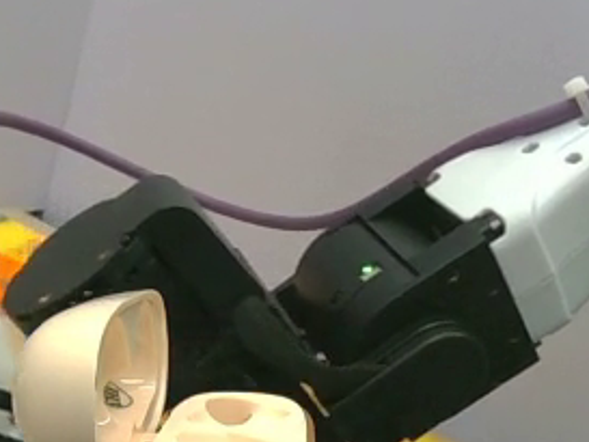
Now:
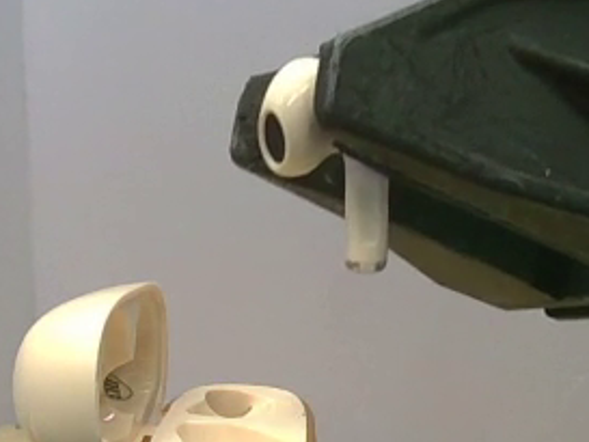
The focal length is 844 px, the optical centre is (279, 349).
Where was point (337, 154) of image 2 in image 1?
moved
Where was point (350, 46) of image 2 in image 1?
moved
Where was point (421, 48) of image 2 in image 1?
moved
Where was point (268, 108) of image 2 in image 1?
moved
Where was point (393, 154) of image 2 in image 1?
moved
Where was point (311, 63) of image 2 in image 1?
moved
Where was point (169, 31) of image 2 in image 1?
out of view
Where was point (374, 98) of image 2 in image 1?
moved
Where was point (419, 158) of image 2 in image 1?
moved
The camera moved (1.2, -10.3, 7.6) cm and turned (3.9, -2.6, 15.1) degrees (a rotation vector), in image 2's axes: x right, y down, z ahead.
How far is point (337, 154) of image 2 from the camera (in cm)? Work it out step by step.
In image 1: it moved, so can't triangulate
Estimated depth ≈ 11.8 cm
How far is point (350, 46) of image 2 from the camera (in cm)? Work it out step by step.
In image 1: it moved, so can't triangulate
Estimated depth ≈ 10.9 cm
